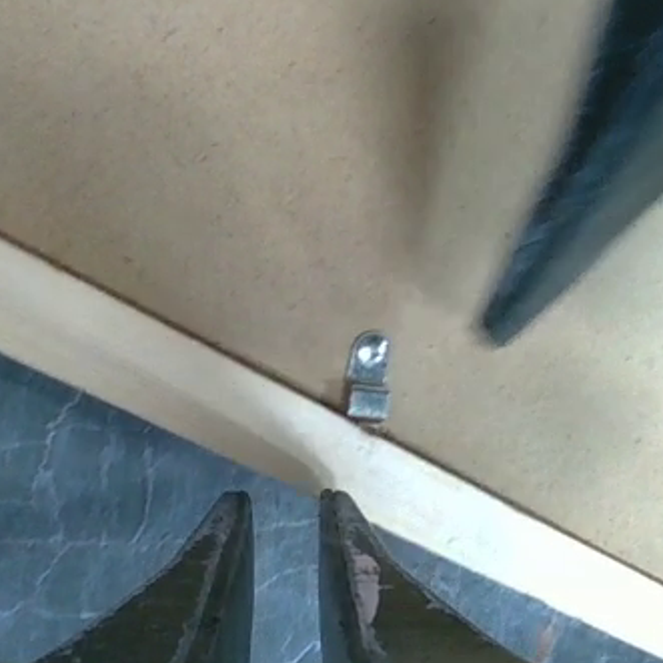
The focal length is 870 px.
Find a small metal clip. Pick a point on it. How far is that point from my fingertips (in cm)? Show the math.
Where the fingertips would meet: pixel (282, 512), depth ~ 14.9 cm
Small metal clip: pixel (365, 369), depth ~ 15.6 cm
Ahead = object depth - fingertip depth = 15.6 - 14.9 = 0.7 cm
Right of the fingertips ~ 1.5 cm
Down from the fingertips ~ -2.5 cm
Distance = sqrt(ahead**2 + right**2 + down**2) = sqrt(0.7**2 + 1.5**2 + (-2.5)**2) = 3.0 cm
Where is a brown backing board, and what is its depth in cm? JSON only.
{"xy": [235, 109], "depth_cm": 13.6}
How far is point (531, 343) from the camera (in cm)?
16.8
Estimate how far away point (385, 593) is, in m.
0.097
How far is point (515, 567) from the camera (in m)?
0.170
